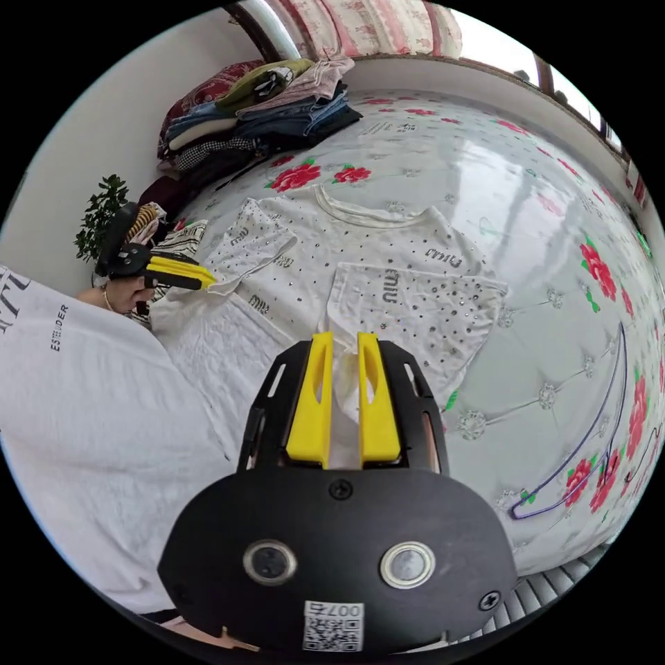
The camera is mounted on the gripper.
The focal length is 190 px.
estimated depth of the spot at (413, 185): 35.3 cm
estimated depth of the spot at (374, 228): 33.1 cm
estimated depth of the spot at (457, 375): 20.5 cm
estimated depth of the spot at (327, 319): 29.3 cm
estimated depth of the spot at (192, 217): 63.3 cm
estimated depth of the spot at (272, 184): 51.1 cm
